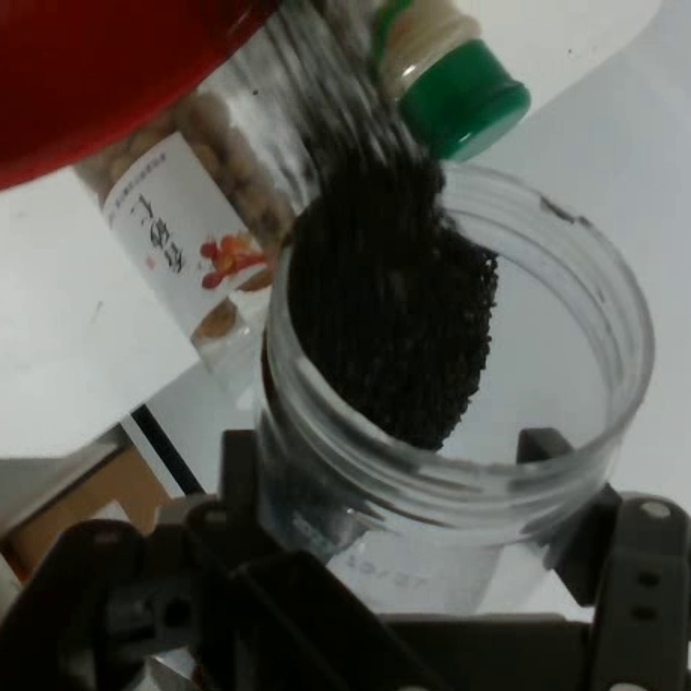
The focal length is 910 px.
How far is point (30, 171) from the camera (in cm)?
22.6
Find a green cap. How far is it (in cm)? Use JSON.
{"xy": [466, 101], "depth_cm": 27.3}
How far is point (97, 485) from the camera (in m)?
1.278
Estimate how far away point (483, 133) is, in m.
0.279
